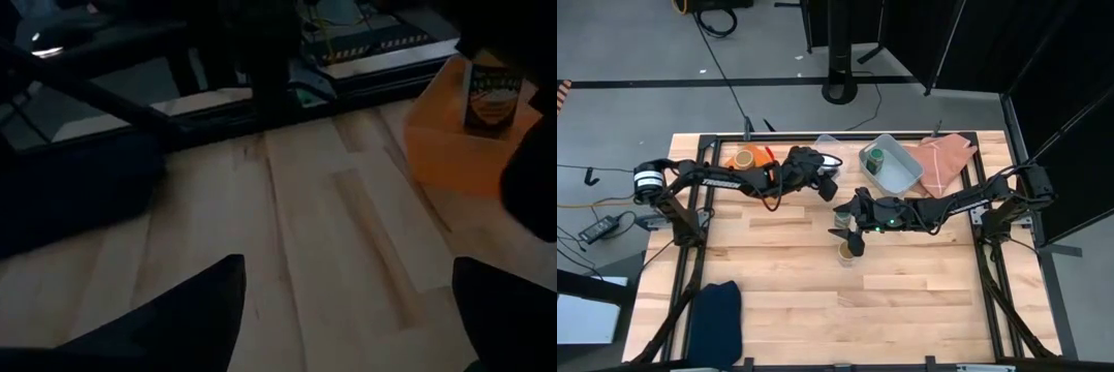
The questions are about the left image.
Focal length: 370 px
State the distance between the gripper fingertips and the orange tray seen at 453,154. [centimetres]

26.6 cm

